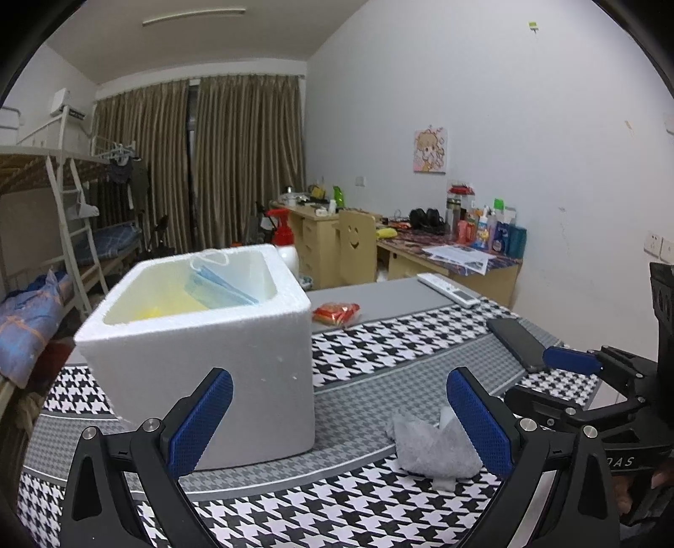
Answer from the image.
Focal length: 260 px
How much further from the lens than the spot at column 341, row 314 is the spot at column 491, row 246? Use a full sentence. Measured from the camera, the spot at column 491, row 246 sits behind the spot at column 341, row 314 by 639 mm.
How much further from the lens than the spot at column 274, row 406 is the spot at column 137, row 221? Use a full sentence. Measured from the camera, the spot at column 137, row 221 sits behind the spot at column 274, row 406 by 2513 mm.
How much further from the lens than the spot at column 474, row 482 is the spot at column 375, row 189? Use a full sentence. Measured from the camera, the spot at column 375, row 189 sits behind the spot at column 474, row 482 by 1885 mm.
